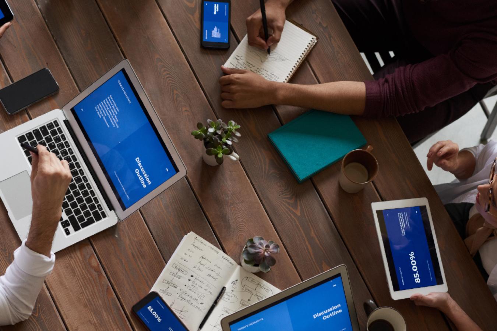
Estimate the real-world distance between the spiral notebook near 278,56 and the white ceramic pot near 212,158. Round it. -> roughly 0.3 m
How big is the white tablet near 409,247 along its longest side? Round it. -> roughly 0.2 m
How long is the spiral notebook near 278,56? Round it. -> roughly 0.2 m
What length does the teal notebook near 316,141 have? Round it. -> roughly 0.2 m
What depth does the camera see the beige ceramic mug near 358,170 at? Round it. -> roughly 1.6 m
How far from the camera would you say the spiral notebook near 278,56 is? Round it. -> roughly 1.7 m
